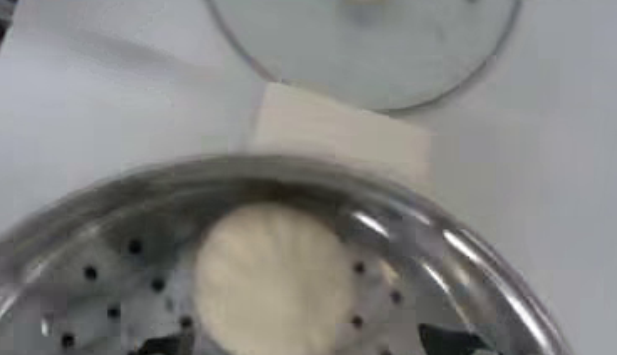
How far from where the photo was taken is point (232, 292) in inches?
9.62

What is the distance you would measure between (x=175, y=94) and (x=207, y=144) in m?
0.045

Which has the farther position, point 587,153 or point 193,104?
point 587,153

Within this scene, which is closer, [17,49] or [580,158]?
[17,49]

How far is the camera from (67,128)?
410mm

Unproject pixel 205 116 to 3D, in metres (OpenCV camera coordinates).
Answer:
(-0.080, -0.047, 0.425)

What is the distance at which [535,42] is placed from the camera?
487mm

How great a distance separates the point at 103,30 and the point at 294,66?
14.9 centimetres

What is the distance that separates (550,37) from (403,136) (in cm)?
31.2

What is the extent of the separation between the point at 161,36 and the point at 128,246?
221 millimetres

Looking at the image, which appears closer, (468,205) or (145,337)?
(145,337)

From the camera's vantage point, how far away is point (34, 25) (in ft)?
1.371

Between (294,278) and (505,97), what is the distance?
11.75 inches

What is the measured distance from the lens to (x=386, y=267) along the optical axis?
26.9 centimetres

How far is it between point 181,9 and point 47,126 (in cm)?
13.7

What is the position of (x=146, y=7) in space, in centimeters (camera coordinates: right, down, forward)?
(-12.6, -13.2, 43.2)

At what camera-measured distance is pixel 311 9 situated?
1.475 ft

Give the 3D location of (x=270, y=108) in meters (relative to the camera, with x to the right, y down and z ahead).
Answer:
(-0.017, -0.030, 0.241)

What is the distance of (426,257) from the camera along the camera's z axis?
26.0 cm

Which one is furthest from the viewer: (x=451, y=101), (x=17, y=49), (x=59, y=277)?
(x=451, y=101)

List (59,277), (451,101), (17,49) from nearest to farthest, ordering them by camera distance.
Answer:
(59,277)
(17,49)
(451,101)

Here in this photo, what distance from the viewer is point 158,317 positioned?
10.68 inches

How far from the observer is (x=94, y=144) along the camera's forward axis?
40.7 cm
